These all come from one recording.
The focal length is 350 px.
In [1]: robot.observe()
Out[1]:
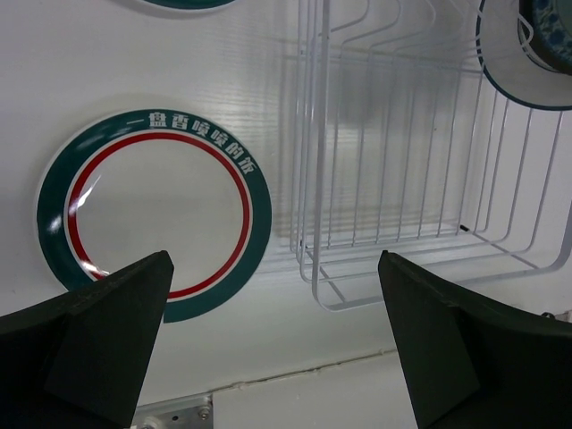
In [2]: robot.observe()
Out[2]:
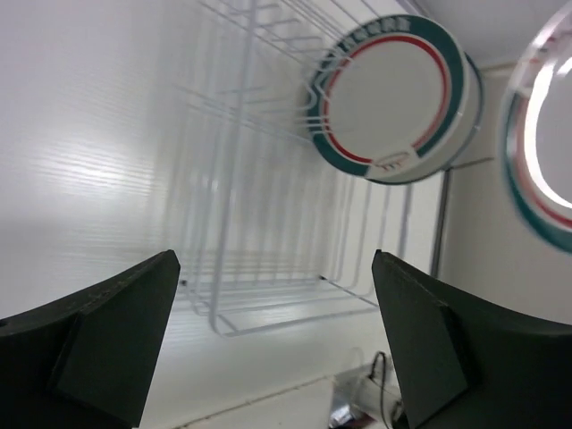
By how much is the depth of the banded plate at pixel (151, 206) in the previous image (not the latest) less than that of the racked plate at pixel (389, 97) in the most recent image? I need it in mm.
111
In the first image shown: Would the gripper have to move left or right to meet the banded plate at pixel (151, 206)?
left
